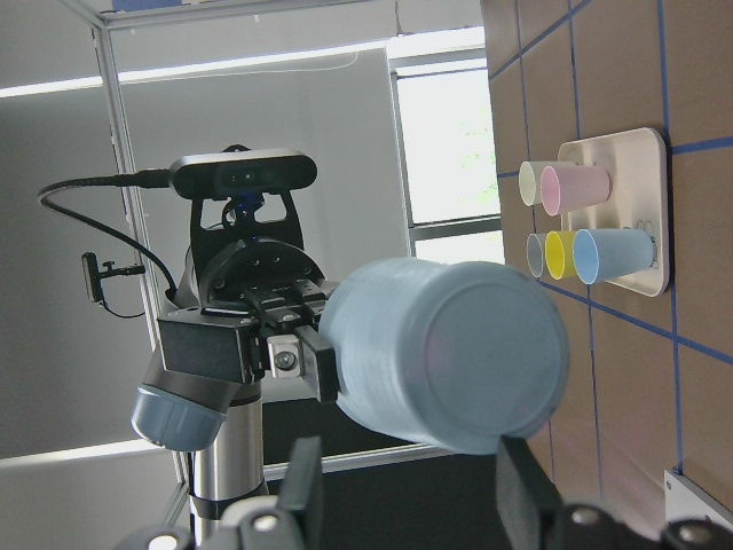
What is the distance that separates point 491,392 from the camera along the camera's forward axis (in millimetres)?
170

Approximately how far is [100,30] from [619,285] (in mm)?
1260

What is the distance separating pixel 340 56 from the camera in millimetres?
2579

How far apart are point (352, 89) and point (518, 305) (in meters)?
2.608

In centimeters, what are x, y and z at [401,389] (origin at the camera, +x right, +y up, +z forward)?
(0.9, -3.6, 16.4)

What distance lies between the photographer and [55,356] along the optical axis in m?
2.624

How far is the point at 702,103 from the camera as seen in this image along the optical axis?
57.6cm

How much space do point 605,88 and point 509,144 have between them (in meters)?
0.465

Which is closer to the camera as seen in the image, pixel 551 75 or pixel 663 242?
pixel 663 242

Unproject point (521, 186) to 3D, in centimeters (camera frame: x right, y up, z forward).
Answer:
(26.2, 15.1, 93.6)

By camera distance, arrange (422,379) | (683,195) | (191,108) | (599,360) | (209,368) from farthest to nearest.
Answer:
(191,108), (599,360), (683,195), (209,368), (422,379)

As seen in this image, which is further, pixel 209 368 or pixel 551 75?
pixel 551 75

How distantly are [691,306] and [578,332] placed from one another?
0.355 meters

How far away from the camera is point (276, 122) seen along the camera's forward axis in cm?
260.7

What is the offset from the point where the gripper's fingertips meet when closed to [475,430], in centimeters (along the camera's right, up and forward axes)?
(2.2, 1.0, 0.8)

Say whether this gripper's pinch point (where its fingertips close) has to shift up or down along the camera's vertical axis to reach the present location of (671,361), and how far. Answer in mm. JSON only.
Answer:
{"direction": "down", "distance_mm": 60}

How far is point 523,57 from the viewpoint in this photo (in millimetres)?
1078

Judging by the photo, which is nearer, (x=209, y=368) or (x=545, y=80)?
(x=209, y=368)

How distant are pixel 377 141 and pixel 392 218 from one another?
15.46 inches

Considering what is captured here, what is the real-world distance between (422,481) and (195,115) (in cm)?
196.5

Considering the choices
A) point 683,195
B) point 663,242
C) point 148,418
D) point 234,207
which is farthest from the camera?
point 663,242

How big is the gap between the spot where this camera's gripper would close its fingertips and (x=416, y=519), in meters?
1.813

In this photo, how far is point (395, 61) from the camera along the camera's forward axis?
2713mm

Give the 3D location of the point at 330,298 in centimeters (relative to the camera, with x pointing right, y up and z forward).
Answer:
(-1.9, -1.2, 24.1)

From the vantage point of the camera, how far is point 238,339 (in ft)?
0.795

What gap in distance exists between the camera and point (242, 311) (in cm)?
26.8

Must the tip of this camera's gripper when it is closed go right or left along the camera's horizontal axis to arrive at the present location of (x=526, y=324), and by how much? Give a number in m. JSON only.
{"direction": "right", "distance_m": 0.040}
